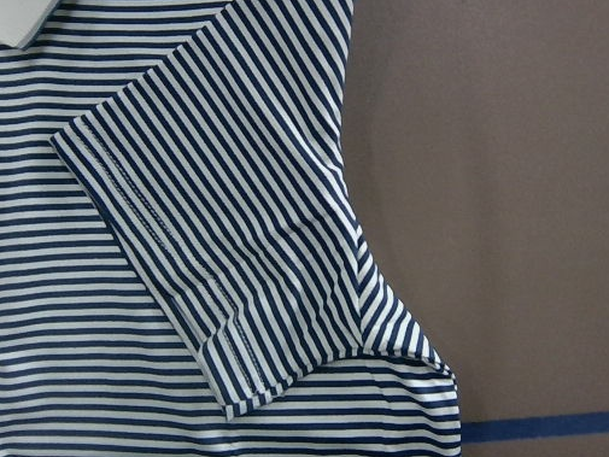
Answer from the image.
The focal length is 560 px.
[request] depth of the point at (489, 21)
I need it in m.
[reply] 0.261 m
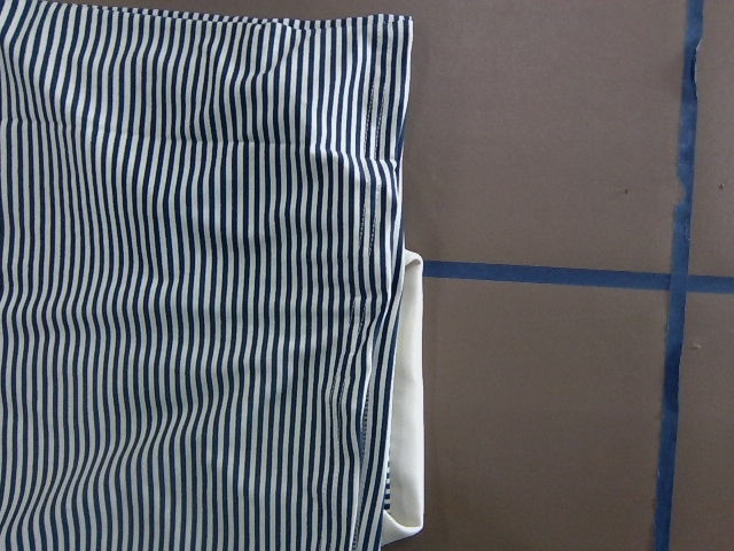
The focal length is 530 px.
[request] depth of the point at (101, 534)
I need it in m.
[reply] 0.303 m
